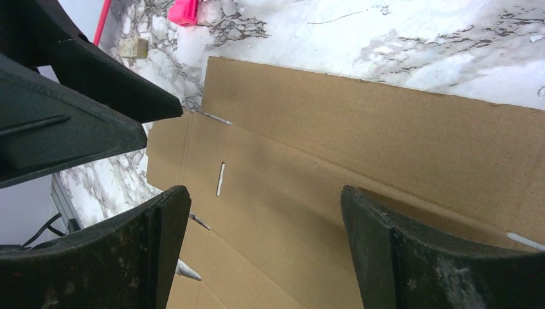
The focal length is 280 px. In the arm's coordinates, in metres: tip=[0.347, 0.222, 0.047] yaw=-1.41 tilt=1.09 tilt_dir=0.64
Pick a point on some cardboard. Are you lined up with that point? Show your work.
Cardboard: at (439, 152)
Where the gripper would land, going straight down: (301, 187)
Offset right in the picture ~ 0.077 m
Offset up in the picture ~ 0.018 m
Picture right, in the arm's axes = (cos(yaw), sin(yaw)) = (cos(-1.41), sin(-1.41)) = (0.160, -0.987)
Picture up, in the arm's axes = (-sin(yaw), cos(yaw)) = (0.987, 0.160)
Move = offset right * picture right + offset up * picture up = 0.077 * (0.160, -0.987) + 0.018 * (0.987, 0.160) = (0.030, -0.073) m
Goal = tip + move = (0.347, 0.222) + (0.030, -0.073) = (0.377, 0.149) m
Distance to move = sqrt(0.030**2 + (-0.073)**2) = 0.079 m
Lined up (within 0.02 m)? 0.079 >= 0.02, so no
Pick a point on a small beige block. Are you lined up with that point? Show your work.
Small beige block: at (133, 46)
Where the gripper would land, going straight down: (301, 187)
Offset right in the picture ~ -0.217 m
Offset up in the picture ~ 0.149 m
Picture right, in the arm's axes = (cos(yaw), sin(yaw)) = (cos(-1.41), sin(-1.41)) = (0.160, -0.987)
Picture up, in the arm's axes = (-sin(yaw), cos(yaw)) = (0.987, 0.160)
Move = offset right * picture right + offset up * picture up = -0.217 * (0.160, -0.987) + 0.149 * (0.987, 0.160) = (0.112, 0.238) m
Goal = tip + move = (0.347, 0.222) + (0.112, 0.238) = (0.459, 0.460) m
Distance to move = sqrt(0.112**2 + 0.238**2) = 0.263 m
Lined up (within 0.02 m)? 0.263 >= 0.02, so no
